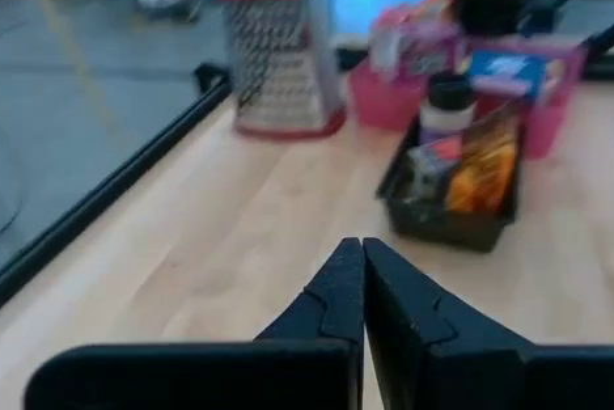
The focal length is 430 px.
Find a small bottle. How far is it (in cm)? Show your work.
Position in the image: (448, 108)
Endpoints: (441, 138), (454, 74)
Apparent size = sqrt((454 - 441)^2 + (138 - 74)^2) = 65 px
Real size ≈ 6.0 cm
Depth = focal length * real size / apparent size = 430 * 6.0 / 65 = 39.7 cm
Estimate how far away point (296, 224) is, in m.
0.419
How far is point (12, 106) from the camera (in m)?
2.883
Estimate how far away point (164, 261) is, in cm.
39.7
